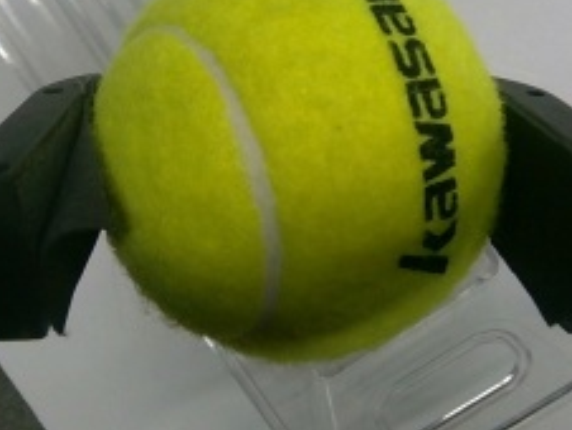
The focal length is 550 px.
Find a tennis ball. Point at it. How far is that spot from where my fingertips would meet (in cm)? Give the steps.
Where the fingertips would meet: at (285, 123), depth ≈ 10.8 cm
Tennis ball: at (299, 112), depth ≈ 5.8 cm
Forward = object depth - fingertip depth = 5.8 - 10.8 = -5.0 cm
Right of the fingertips ≈ -0.1 cm
Down from the fingertips ≈ 0.1 cm
Distance = √(forward² + right² + down²) = √((-5.0)² + (-0.1)² + 0.1²) = 5.0 cm
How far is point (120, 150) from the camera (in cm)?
7.0
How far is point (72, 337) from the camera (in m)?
0.23
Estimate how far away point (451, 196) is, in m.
0.06
